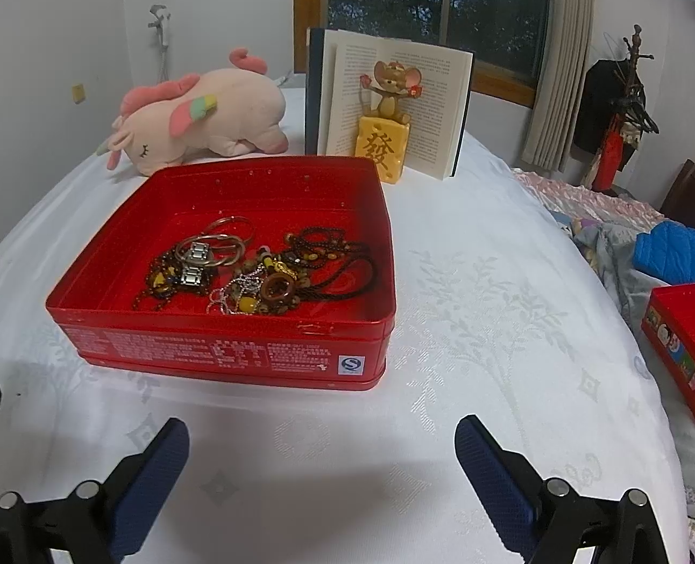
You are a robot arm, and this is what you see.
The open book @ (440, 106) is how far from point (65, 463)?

565 mm.

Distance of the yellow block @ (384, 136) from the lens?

420 mm.

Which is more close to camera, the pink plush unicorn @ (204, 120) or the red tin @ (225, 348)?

The red tin.

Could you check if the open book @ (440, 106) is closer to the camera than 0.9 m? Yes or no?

Yes.

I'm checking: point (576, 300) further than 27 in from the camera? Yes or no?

No.

